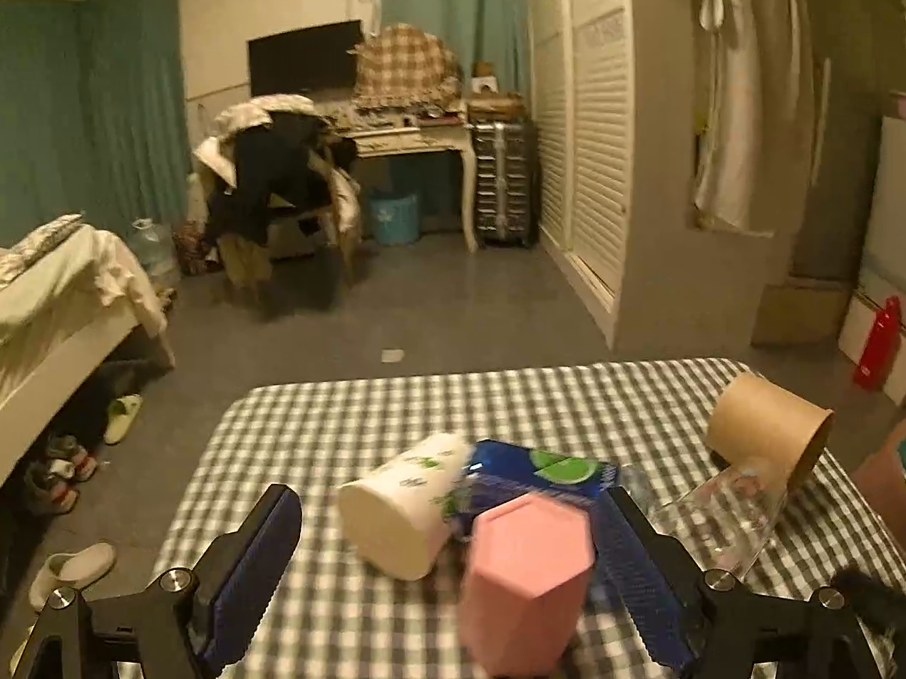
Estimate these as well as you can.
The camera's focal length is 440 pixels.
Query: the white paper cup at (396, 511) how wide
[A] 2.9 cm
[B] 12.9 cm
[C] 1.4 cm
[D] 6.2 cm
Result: D
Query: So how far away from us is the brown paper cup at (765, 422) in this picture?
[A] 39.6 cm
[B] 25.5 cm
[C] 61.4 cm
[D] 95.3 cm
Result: B
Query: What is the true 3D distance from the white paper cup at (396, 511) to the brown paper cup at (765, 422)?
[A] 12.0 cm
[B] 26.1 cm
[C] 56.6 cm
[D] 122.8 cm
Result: B
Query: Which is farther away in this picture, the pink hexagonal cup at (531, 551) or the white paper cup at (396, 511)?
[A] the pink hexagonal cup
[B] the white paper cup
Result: B
